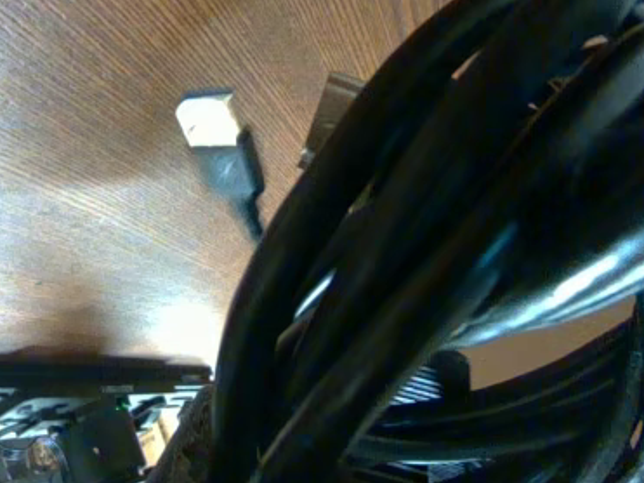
Is pixel (153, 264) in front of pixel (108, 464), as seen from the camera?
(A) No (B) Yes
(B)

Is pixel (105, 103) in front of pixel (554, 134), as seen from the camera?
(A) Yes (B) No
(B)

Is pixel (608, 26) in front of pixel (252, 65), as seen from the camera?
(A) No (B) Yes
(B)

What's the as-the-crow-flies distance from pixel (108, 464) to pixel (608, 26)?
(A) 883 mm (B) 3296 mm (C) 457 mm (D) 1706 mm
(C)

